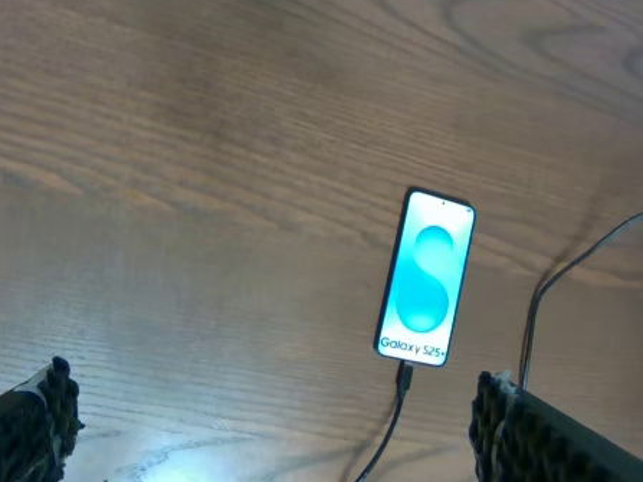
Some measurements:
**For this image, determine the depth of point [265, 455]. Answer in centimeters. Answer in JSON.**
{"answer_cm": 40.1}

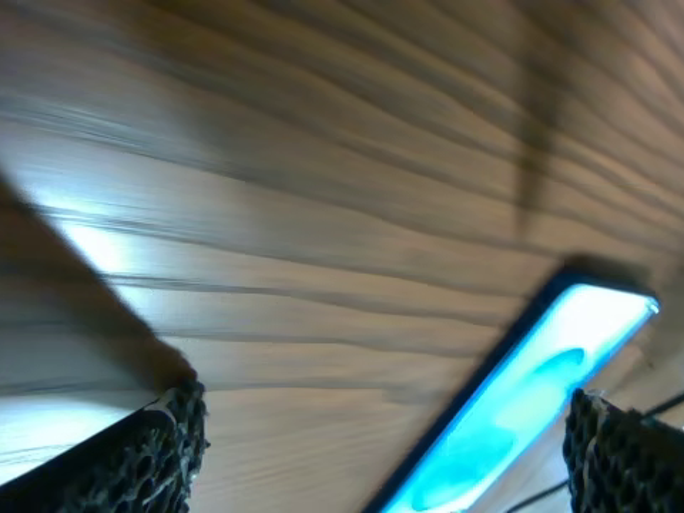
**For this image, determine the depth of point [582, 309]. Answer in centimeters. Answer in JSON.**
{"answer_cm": 14.6}

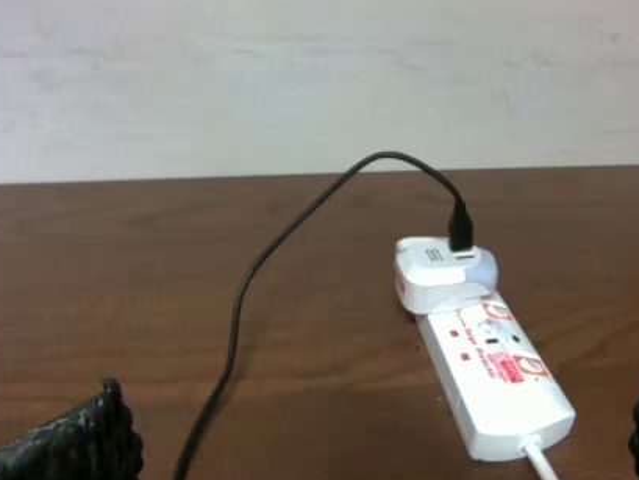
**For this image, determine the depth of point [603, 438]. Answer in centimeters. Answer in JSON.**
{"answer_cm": 27.8}

